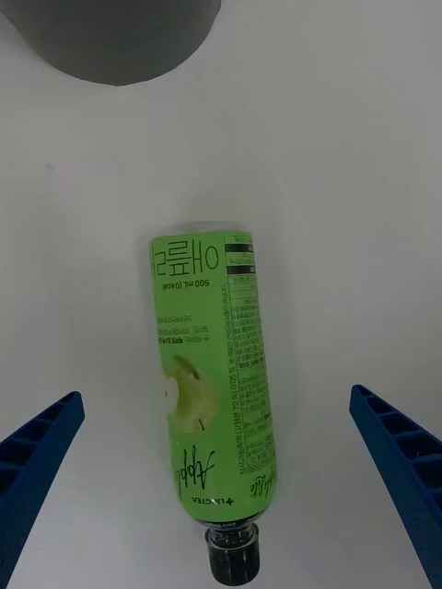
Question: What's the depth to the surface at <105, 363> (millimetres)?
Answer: The camera is 248 millimetres from the surface at <105, 363>.

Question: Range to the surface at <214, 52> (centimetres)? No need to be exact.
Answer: Maybe 27 centimetres.

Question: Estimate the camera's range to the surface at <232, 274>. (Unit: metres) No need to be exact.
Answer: I'd say 0.20 metres.

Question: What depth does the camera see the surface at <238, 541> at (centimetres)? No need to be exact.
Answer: Around 20 centimetres.

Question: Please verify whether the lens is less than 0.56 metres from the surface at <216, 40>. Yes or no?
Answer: Yes

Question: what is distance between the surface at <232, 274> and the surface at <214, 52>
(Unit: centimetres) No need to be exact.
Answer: Estimated: 18 centimetres.

